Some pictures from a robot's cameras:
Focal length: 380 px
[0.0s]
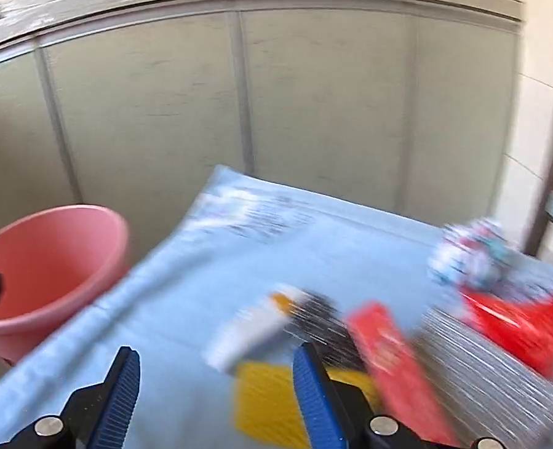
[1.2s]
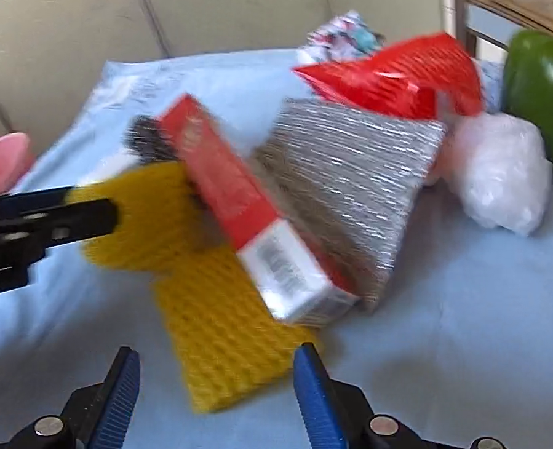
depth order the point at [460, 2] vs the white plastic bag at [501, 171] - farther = the point at [460, 2]
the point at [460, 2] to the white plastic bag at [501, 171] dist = 37.8 centimetres
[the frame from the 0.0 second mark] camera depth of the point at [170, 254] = 35.4 centimetres
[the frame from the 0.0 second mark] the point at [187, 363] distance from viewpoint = 25.5 centimetres
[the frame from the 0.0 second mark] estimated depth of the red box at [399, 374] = 18.4 centimetres
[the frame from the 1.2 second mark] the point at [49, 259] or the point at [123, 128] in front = the point at [49, 259]
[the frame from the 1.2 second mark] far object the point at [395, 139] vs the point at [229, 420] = the point at [395, 139]
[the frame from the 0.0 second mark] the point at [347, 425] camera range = 7.7 centimetres
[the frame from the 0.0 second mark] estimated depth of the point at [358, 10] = 69.3 centimetres
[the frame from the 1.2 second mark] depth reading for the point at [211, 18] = 71.9 centimetres
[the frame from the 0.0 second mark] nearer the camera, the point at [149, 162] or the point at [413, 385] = the point at [413, 385]
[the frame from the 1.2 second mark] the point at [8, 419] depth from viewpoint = 14.3 centimetres
